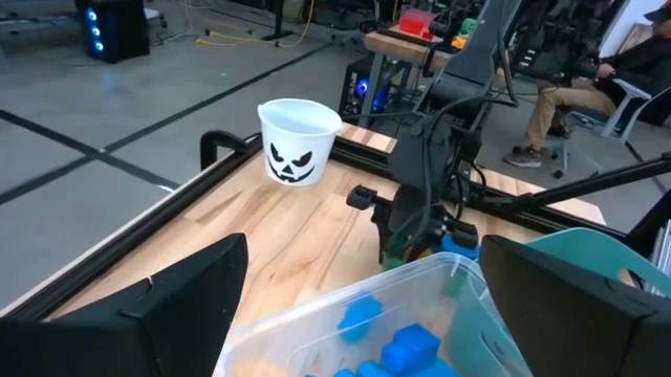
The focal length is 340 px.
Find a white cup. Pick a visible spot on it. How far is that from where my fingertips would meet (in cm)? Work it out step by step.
Where the fingertips would meet: at (369, 251), depth ≈ 11.0 cm
White cup: at (297, 120), depth ≈ 65.0 cm
Ahead = object depth - fingertip depth = 65.0 - 11.0 = 54.0 cm
Right of the fingertips ≈ -8.7 cm
Down from the fingertips ≈ -15.5 cm
Distance = sqrt(ahead^2 + right^2 + down^2) = sqrt(54.0^2 + (-8.7)^2 + (-15.5)^2) = 56.9 cm
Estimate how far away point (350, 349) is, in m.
0.312
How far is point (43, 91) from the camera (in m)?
2.449
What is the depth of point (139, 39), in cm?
322.4
